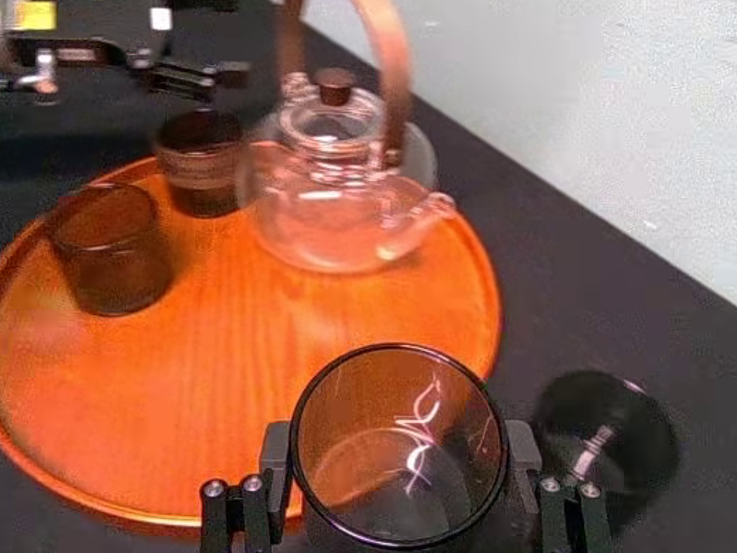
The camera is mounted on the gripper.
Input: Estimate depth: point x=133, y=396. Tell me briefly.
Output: The distance from the camera to point x=133, y=396 is 32.0 centimeters.
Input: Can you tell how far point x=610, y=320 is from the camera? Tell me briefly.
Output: Seen from the camera, point x=610, y=320 lies at a depth of 38.3 centimeters.
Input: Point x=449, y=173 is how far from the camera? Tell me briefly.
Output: Point x=449, y=173 has a depth from the camera of 50.7 centimeters.
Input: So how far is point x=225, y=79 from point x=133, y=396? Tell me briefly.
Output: The 3D distance between point x=225, y=79 and point x=133, y=396 comes to 22.0 centimeters.
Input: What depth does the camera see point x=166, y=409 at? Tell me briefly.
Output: From the lens, point x=166, y=409 is about 31.4 centimeters away.
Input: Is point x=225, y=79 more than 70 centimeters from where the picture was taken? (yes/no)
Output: no
